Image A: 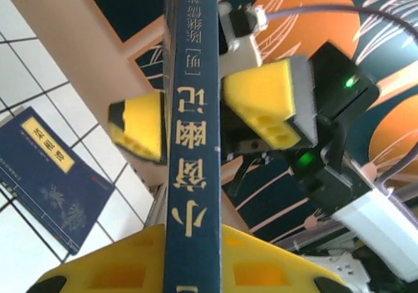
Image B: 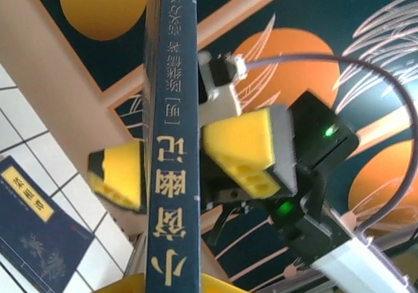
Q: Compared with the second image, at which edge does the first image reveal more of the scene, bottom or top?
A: Bottom
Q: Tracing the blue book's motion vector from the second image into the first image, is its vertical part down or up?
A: Up
